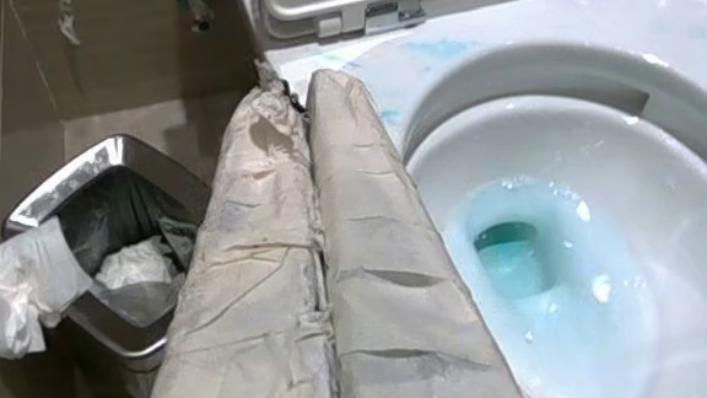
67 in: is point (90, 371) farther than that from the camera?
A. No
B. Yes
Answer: A
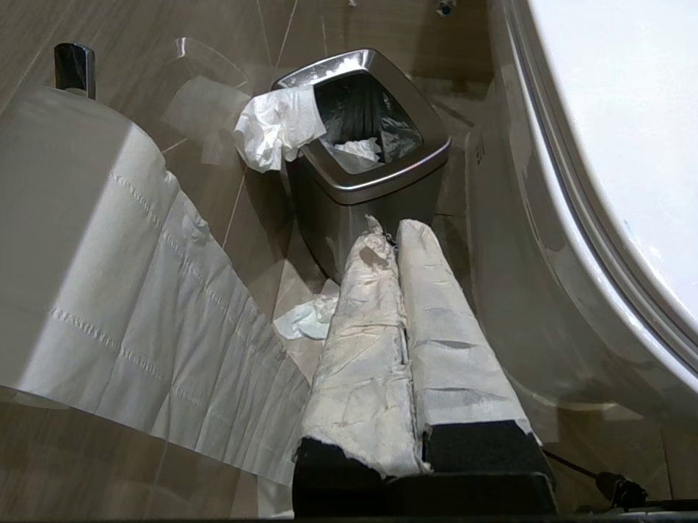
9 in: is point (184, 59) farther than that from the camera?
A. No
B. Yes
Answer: B
